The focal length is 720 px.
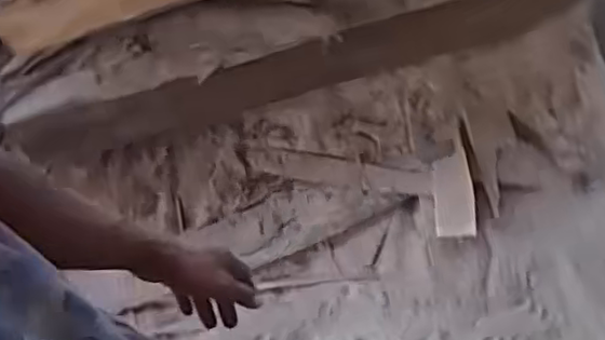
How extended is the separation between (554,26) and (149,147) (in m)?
0.93

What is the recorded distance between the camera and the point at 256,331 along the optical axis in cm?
148.4

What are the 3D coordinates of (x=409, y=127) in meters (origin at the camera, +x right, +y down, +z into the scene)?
(0.243, -0.095, 1.606)

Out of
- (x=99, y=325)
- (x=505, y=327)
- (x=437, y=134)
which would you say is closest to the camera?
(x=99, y=325)

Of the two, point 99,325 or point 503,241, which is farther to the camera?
point 503,241

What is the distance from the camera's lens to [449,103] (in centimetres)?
160.6

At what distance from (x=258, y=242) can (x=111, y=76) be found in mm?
464

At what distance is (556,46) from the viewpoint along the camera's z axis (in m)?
1.55

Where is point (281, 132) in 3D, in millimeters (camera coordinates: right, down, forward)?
(-47, -86, 1638)

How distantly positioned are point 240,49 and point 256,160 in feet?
0.98

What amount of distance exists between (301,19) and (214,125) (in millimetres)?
335

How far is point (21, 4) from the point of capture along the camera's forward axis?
1278 millimetres

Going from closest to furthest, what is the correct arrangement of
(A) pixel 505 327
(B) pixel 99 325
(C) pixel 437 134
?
(B) pixel 99 325, (A) pixel 505 327, (C) pixel 437 134

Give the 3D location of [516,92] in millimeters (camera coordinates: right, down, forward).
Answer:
(485, -176, 1595)

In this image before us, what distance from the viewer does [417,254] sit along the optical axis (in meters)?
1.53

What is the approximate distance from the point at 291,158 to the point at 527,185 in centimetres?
53.5

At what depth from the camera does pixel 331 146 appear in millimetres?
1601

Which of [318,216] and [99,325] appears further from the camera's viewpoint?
[318,216]

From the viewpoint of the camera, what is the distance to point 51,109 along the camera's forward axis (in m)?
1.45

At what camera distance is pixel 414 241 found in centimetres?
153.5

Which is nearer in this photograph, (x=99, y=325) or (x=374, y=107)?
(x=99, y=325)

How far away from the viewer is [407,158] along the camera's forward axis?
158.4 centimetres

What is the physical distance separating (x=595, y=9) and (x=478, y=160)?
0.41 metres
